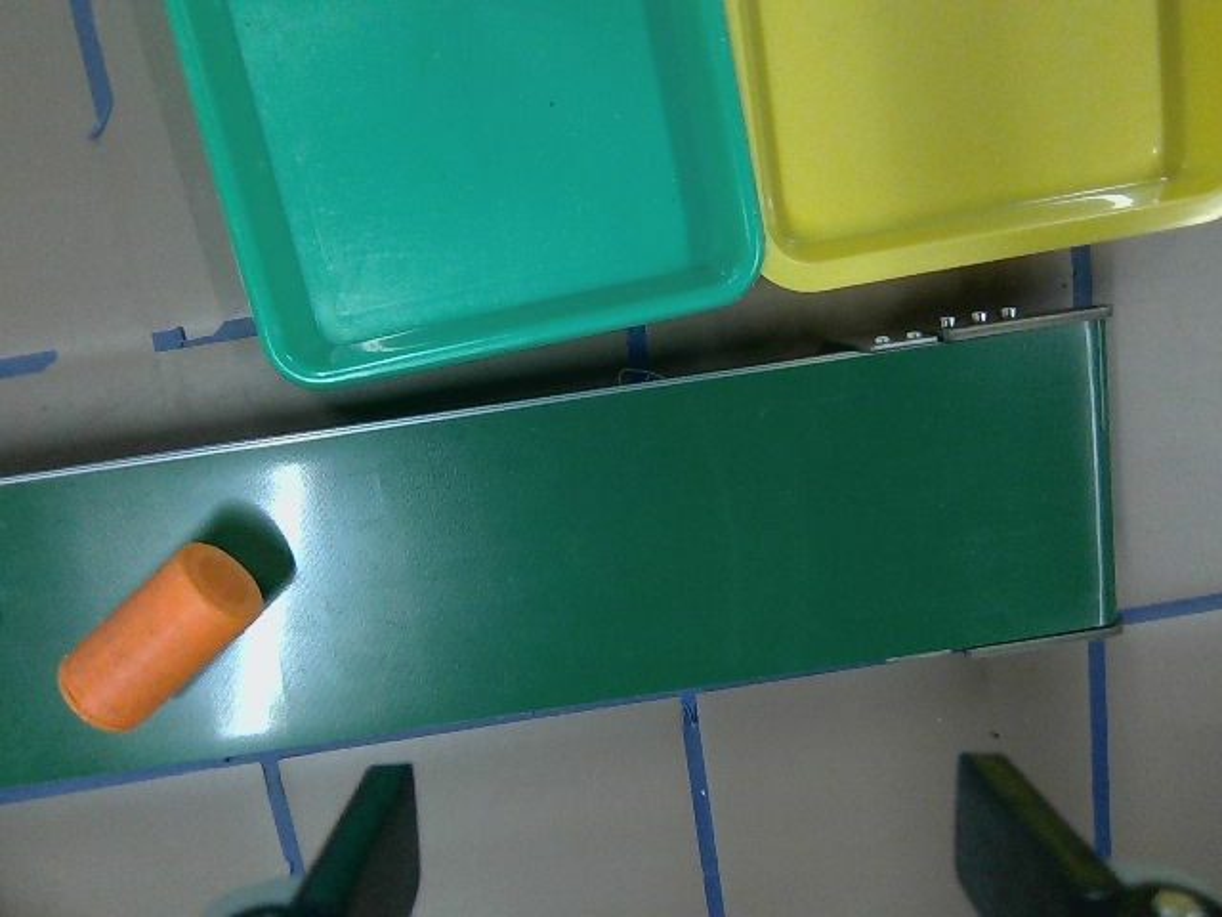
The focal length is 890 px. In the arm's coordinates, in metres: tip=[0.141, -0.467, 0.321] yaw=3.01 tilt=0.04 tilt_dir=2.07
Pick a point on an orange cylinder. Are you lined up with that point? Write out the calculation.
Orange cylinder: at (201, 600)
Going straight down, the gripper lands at: (629, 506)
Offset right in the picture ~ -0.190 m
Offset up in the picture ~ -0.032 m
Picture right, in the arm's axes = (cos(yaw), sin(yaw)) = (cos(3.01), sin(3.01)) = (-0.991, 0.131)
Picture up, in the arm's axes = (-sin(yaw), cos(yaw)) = (-0.131, -0.991)
Move = offset right * picture right + offset up * picture up = -0.190 * (-0.991, 0.131) + (-0.032) * (-0.131, -0.991) = (0.192, 0.007) m
New position = tip + move = (0.141, -0.467) + (0.192, 0.007) = (0.333, -0.460) m
Distance to move = sqrt(0.192**2 + 0.007**2) = 0.192 m
Lined up (within 0.02 m)? 0.192 >= 0.02, so no
